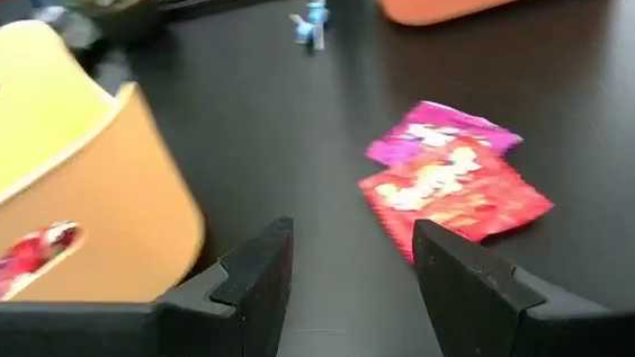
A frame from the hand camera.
Input: What depth would a depth sensor at the camera report for the spot at pixel 472,168?
Output: Approx. 22.6 centimetres
Input: Which of the two, the spot at pixel 181,90 or the spot at pixel 116,23, is further from the camera?
Output: The spot at pixel 116,23
Input: Which one is more in the foreground, the spot at pixel 262,173 or the spot at pixel 298,285?
Output: The spot at pixel 298,285
Input: farther from camera: the spot at pixel 321,297 or the spot at pixel 140,347?
Output: The spot at pixel 321,297
